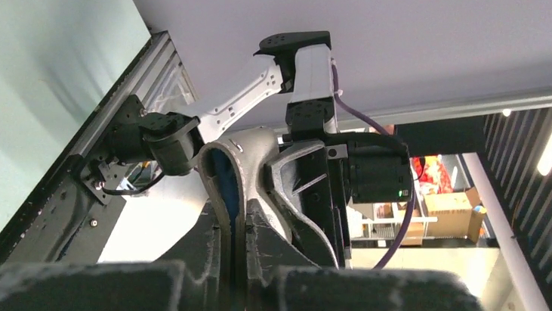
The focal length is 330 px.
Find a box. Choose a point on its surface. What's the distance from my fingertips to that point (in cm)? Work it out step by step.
Where the fingertips would meet: at (236, 203), depth ≈ 14.9 cm
Box: at (451, 206), depth ≈ 368.9 cm
Forward = object depth - fingertip depth = 368.9 - 14.9 = 354.0 cm
Right of the fingertips ≈ 243.3 cm
Down from the fingertips ≈ 49.0 cm
Total distance = √(forward² + right² + down²) = √(354.0² + 243.3² + 49.0²) = 432.3 cm
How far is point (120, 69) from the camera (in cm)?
55.7
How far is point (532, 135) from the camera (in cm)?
317.5
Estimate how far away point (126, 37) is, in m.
0.580
